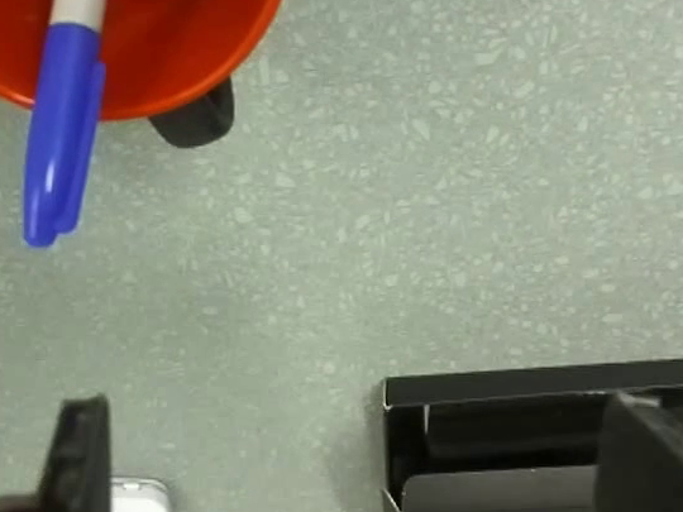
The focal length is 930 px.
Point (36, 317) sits fifteen inches from the camera.
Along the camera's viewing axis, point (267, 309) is fifteen inches out.
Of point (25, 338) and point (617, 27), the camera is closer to point (617, 27).
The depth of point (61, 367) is sixteen inches.
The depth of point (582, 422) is fifteen inches.
